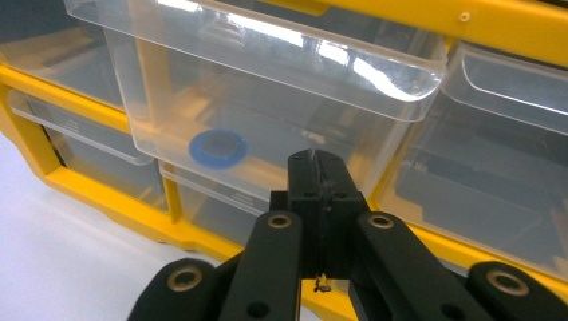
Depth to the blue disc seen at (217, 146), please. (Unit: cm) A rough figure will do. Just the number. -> 16
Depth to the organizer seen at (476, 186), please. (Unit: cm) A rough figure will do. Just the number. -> 12
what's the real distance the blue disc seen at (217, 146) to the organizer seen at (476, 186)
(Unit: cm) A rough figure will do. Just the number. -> 12
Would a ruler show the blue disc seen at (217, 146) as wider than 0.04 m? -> No
